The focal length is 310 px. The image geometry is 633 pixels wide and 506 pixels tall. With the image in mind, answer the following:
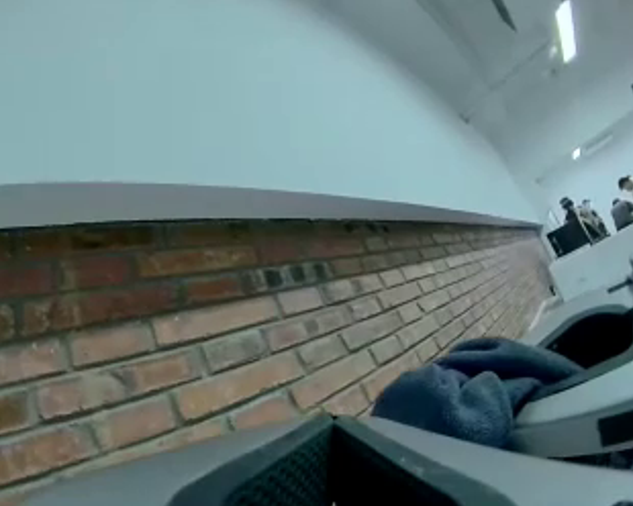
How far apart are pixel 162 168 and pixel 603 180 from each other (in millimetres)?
5167

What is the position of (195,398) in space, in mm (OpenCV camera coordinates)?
(-175, 208, 398)

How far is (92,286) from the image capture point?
0.389m

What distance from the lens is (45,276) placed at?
0.352m

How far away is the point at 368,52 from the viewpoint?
1.692 metres

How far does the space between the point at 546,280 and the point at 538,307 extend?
2.445 feet

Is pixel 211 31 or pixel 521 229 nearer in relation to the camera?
pixel 211 31

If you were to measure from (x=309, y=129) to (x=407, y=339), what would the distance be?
1.905 ft

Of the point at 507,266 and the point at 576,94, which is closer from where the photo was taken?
the point at 507,266

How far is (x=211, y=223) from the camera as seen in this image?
575 millimetres

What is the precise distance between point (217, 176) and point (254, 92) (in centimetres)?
31.4

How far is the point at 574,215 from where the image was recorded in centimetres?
228.3

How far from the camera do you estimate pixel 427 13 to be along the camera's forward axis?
198.7 cm

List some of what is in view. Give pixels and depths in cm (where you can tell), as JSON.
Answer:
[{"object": "cloth", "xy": [478, 384]}, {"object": "brick wall", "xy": [72, 341], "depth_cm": 33.7}]

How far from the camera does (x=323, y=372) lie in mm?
558

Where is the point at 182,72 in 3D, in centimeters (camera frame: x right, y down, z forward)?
(-26.0, -35.5, 53.2)

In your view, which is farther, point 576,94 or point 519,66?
point 576,94

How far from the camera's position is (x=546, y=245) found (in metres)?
2.849
